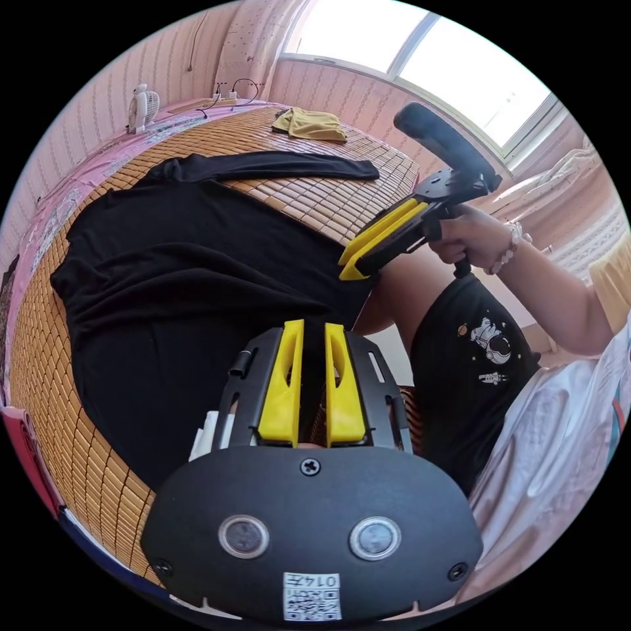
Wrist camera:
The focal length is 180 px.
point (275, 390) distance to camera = 0.075 m
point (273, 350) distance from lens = 0.094 m
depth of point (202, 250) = 0.207 m
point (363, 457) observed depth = 0.047 m
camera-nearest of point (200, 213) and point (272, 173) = Point (200, 213)
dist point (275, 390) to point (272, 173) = 0.399 m
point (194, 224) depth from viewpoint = 0.219 m
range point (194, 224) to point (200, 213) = 0.026 m
